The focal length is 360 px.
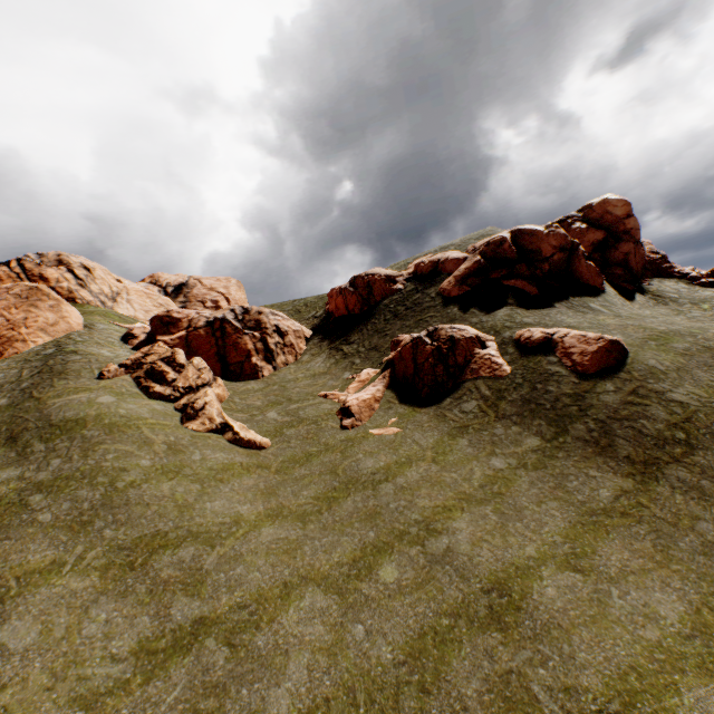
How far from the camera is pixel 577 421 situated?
15.1 metres

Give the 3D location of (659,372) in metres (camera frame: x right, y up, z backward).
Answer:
(13.47, -0.67, -15.88)

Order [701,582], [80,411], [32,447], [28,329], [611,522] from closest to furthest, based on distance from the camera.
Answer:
[701,582], [611,522], [32,447], [80,411], [28,329]

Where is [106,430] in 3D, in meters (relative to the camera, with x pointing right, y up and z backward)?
(-11.03, -3.22, -15.72)

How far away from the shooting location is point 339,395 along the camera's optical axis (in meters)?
22.6

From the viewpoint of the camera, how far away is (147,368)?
21109 mm

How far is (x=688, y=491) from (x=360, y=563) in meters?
10.9

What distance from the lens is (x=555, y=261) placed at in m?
25.4

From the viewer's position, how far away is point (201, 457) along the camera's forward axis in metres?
15.9

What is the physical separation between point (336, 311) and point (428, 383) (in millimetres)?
16929

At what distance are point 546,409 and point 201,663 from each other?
15325 millimetres

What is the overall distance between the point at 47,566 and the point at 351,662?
30.9 ft

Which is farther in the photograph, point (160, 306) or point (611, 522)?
point (160, 306)

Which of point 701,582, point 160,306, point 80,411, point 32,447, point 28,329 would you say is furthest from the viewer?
point 160,306

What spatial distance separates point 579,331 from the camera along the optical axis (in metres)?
18.5

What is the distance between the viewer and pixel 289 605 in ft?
33.1

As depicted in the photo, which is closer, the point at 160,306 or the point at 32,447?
the point at 32,447

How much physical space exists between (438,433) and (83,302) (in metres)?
46.1

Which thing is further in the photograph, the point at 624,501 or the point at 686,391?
the point at 686,391

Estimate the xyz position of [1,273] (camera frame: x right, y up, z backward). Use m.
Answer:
(-41.37, 9.68, -41.56)

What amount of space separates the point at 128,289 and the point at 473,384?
51442 mm

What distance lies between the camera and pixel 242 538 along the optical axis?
12164 millimetres

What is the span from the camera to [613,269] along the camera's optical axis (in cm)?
3081
